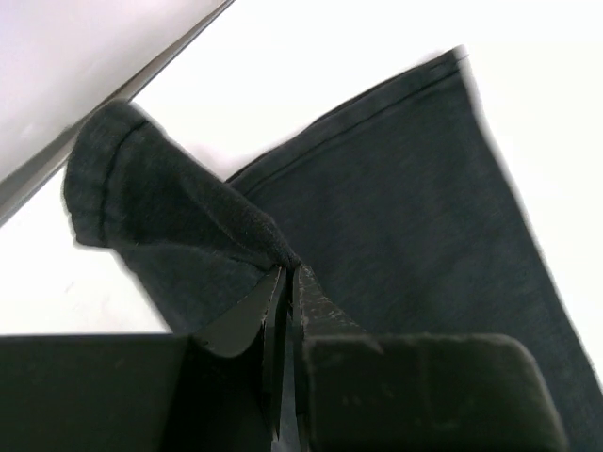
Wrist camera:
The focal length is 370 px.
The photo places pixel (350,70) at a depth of 25 centimeters.
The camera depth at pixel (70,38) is 25 centimeters.
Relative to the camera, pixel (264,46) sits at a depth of 26 centimeters.
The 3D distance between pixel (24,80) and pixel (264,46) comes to 17 centimeters.
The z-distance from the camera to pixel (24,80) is 25 centimeters.
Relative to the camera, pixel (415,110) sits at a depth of 25 centimeters.
